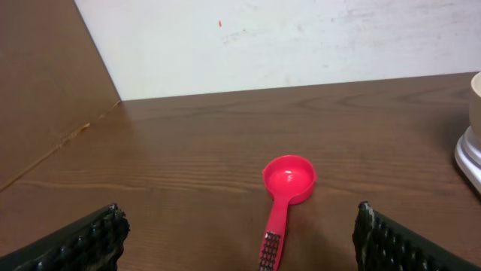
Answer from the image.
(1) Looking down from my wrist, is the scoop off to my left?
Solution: no
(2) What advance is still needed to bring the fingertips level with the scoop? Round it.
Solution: 20 cm
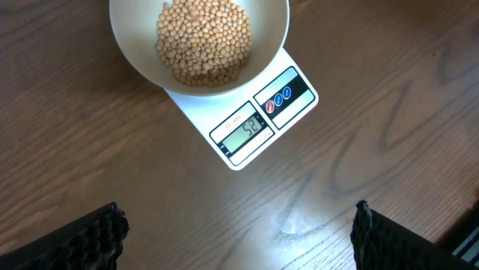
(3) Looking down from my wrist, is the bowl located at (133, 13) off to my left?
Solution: yes
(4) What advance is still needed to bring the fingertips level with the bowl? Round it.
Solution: 21 cm
